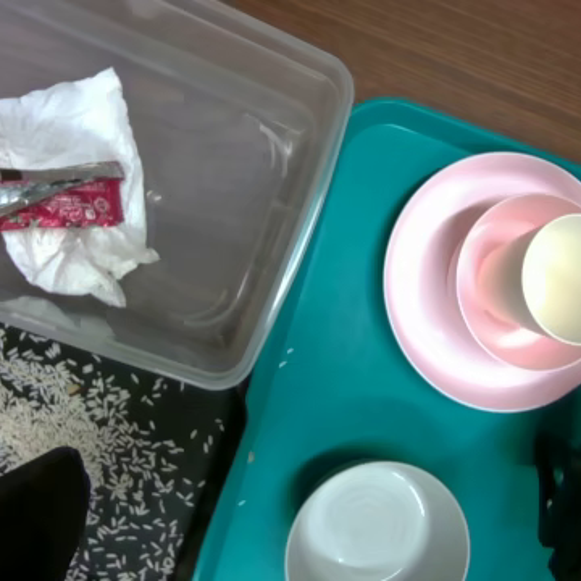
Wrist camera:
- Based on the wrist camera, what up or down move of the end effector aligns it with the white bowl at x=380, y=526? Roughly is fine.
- 10in down
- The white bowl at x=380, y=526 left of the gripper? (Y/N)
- N
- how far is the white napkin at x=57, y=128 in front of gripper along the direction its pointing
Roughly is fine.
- ~10in
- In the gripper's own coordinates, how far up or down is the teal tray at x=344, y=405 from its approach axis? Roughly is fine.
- 7in down
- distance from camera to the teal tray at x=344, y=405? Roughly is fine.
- ~15in
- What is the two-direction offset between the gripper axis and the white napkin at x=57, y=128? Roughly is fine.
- 7in to the left, then 1in up
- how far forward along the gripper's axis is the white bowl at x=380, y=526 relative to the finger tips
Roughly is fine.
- ~8in
